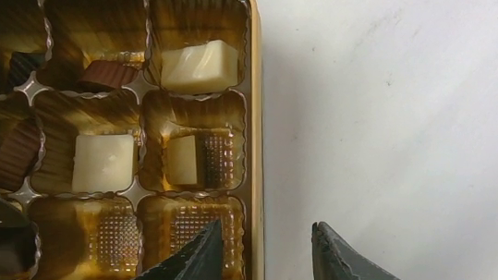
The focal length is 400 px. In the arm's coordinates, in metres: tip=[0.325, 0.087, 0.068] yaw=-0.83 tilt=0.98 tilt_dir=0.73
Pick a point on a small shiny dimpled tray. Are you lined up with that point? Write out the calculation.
Small shiny dimpled tray: at (72, 83)
Spot straight below the gripper: (266, 228)
Error right in the picture ≈ -0.087 m
Error up in the picture ≈ 0.065 m
Picture right, in the arm's axes = (cos(yaw), sin(yaw)) = (cos(-0.83), sin(-0.83)) = (0.675, -0.738)
Picture up, in the arm's axes = (-sin(yaw), cos(yaw)) = (0.738, 0.675)
Move = error right × picture right + error up × picture up = -0.087 × (0.675, -0.738) + 0.065 × (0.738, 0.675) = (-0.011, 0.108) m
New position = tip + move = (0.325, 0.087) + (-0.011, 0.108) = (0.314, 0.195) m
Distance to move = √((-0.011)² + 0.108²) = 0.109 m
Lined up (within 0.02 m)? 0.109 ≥ 0.02, so no
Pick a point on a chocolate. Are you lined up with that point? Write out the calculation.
Chocolate: at (18, 154)
Spot straight below the gripper: (266, 228)
Error right in the picture ≈ -0.113 m
Error up in the picture ≈ 0.033 m
Picture right, in the arm's axes = (cos(yaw), sin(yaw)) = (cos(-0.83), sin(-0.83)) = (0.675, -0.738)
Picture up, in the arm's axes = (-sin(yaw), cos(yaw)) = (0.738, 0.675)
Move = error right × picture right + error up × picture up = -0.113 × (0.675, -0.738) + 0.033 × (0.738, 0.675) = (-0.052, 0.106) m
New position = tip + move = (0.325, 0.087) + (-0.052, 0.106) = (0.273, 0.193) m
Distance to move = √((-0.052)² + 0.106²) = 0.118 m
Lined up (within 0.02 m)? 0.118 ≥ 0.02, so no
